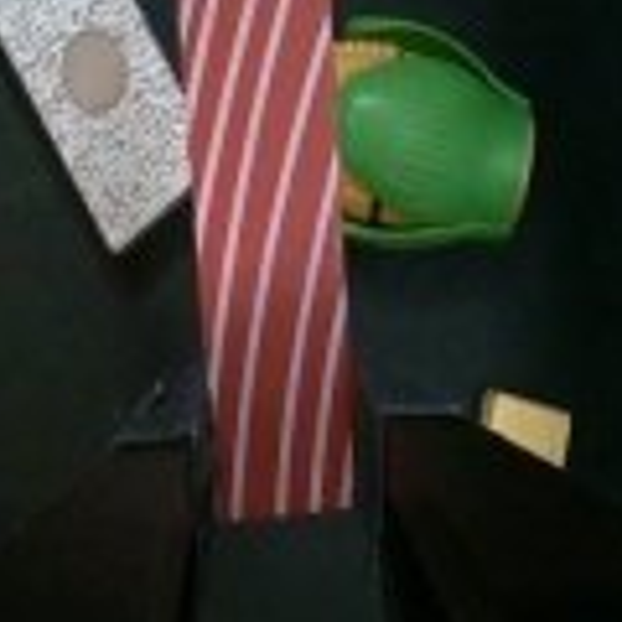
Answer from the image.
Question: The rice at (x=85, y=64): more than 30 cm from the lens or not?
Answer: No

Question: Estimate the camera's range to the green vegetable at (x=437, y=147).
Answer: Roughly 22.0 cm

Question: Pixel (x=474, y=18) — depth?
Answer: Roughly 25.3 cm

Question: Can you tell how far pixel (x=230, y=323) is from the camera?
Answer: Roughly 12.8 cm

